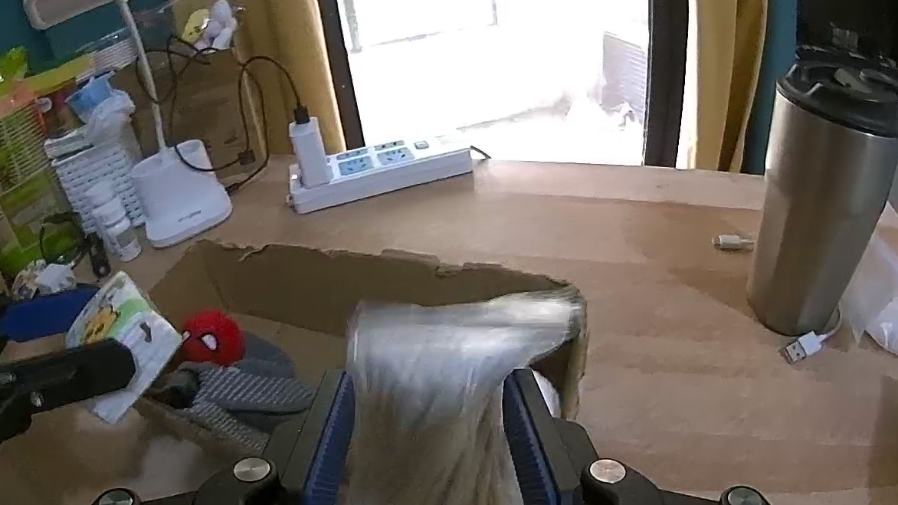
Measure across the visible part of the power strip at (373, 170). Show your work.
True size ≈ 18.8 cm
Opposite edges: (290, 191), (470, 146)
Apparent size = √((470 − 290)² + (191 − 146)²) = 186 px
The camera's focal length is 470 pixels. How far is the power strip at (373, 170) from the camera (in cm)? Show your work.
Depth = focal length × true size ÷ apparent size = 470 × 18.8 ÷ 186 = 47.5 cm
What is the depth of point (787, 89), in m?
0.193
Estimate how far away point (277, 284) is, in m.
0.307
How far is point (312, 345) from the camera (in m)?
0.309
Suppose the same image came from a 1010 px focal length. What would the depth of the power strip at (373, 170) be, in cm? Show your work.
Depth = focal length × true size ÷ apparent size = 1010 × 18.8 ÷ 186 = 102.1 cm
